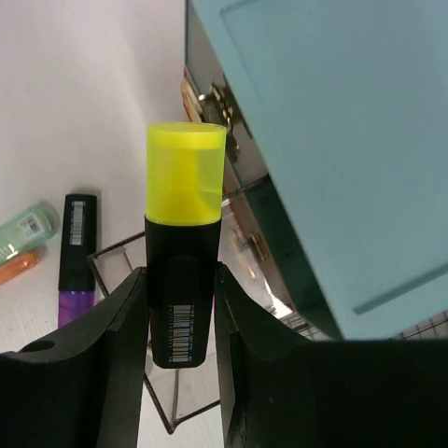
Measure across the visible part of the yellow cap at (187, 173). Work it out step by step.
Actual span: about 2.5 cm
Opposite edges: (147, 172), (222, 175)
Span in the image = sqrt((222 - 147)^2 + (175 - 172)^2) = 75 px
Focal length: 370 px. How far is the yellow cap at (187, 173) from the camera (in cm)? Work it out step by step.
Depth = focal length * actual span / span in the image = 370 * 2.5 / 75 = 12.3 cm
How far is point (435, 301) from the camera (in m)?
0.145
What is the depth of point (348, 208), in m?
0.146
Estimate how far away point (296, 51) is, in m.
0.146
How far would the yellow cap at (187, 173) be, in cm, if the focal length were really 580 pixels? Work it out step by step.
Depth = focal length * actual span / span in the image = 580 * 2.5 / 75 = 19.3 cm
